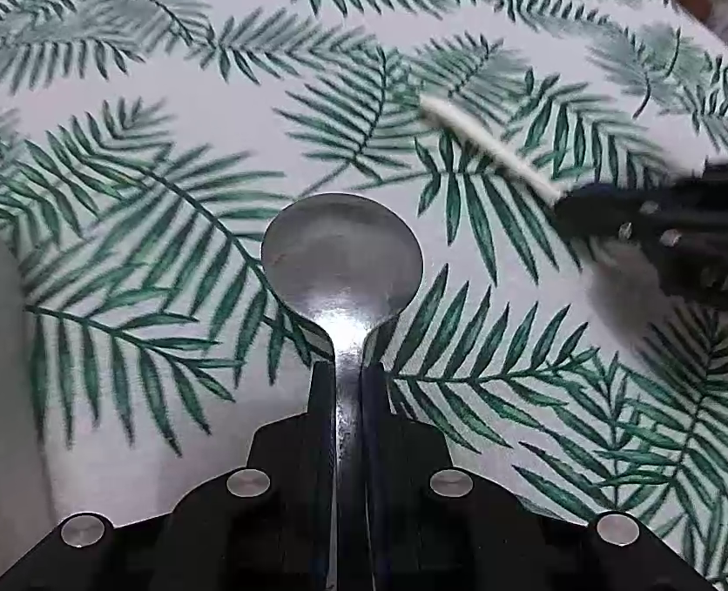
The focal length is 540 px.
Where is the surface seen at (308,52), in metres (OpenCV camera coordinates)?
(-0.031, -0.137, 0.280)

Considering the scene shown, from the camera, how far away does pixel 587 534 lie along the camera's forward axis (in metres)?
0.070

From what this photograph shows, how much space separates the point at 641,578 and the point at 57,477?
0.171 m

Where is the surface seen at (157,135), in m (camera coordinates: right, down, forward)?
(-0.100, -0.076, 0.236)

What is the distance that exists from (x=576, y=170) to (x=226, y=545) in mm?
244

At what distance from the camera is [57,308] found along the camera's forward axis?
0.608 feet

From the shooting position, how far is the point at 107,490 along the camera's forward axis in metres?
0.154

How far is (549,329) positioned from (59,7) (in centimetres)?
37.6

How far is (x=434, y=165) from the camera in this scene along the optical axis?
242 millimetres

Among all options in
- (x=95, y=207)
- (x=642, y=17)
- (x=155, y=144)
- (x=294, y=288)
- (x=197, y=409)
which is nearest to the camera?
(x=294, y=288)

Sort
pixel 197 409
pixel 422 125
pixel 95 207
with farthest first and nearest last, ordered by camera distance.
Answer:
1. pixel 422 125
2. pixel 95 207
3. pixel 197 409

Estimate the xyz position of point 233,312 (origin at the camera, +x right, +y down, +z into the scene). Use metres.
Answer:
(-0.048, 0.007, 0.194)

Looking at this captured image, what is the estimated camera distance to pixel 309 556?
72 mm

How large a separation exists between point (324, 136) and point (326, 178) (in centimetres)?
2.8

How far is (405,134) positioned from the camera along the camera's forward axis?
0.251 metres

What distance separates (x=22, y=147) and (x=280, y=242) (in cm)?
17.7

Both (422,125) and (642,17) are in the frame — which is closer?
(422,125)

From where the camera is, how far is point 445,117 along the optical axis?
25.7 centimetres

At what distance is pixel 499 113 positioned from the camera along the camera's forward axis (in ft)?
0.879

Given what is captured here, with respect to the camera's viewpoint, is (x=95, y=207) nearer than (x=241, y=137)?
Yes

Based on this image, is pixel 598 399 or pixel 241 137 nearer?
pixel 598 399

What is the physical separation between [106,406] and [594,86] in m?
0.316

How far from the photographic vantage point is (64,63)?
10.34 inches
